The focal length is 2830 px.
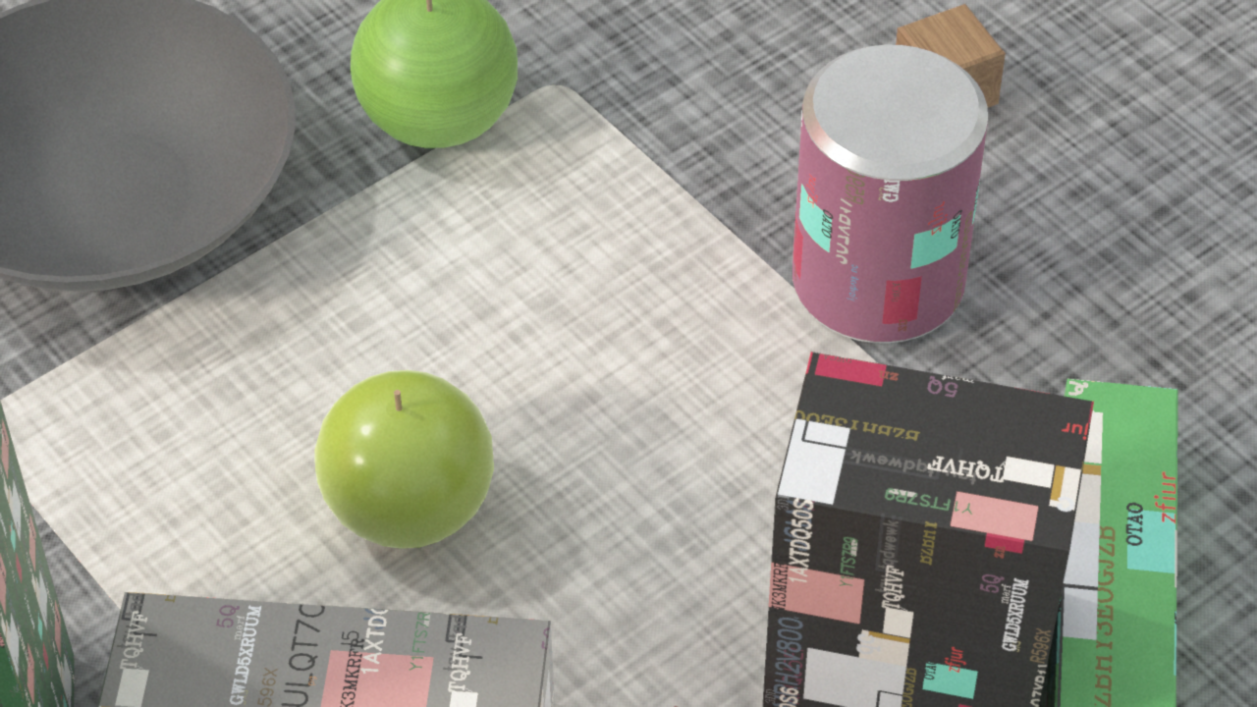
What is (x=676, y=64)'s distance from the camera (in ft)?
4.259

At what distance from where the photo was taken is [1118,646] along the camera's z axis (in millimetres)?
1055

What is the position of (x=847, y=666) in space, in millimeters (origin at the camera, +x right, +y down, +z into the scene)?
(79, 113, 1025)

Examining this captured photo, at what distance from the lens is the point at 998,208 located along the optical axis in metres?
1.242

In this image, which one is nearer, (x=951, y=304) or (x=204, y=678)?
(x=204, y=678)

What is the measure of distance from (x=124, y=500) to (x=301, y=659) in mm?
153

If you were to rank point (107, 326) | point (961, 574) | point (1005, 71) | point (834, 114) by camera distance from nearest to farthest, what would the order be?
point (961, 574)
point (834, 114)
point (107, 326)
point (1005, 71)

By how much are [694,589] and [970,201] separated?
0.193 m

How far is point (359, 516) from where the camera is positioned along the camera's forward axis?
109.2 cm

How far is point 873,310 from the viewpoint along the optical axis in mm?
1172

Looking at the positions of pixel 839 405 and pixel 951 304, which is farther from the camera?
pixel 951 304

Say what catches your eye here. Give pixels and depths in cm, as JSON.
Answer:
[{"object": "can", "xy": [887, 191], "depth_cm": 111.5}, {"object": "box", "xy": [919, 539], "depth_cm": 95.5}]

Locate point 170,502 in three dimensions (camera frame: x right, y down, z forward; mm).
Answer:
(-185, 60, 1143)

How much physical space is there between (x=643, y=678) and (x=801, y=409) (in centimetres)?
16.3

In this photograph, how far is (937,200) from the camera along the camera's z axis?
112.4 cm

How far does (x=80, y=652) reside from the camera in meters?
1.099

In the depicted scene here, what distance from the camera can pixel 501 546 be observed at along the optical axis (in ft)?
3.703

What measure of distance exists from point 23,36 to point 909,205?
0.414m
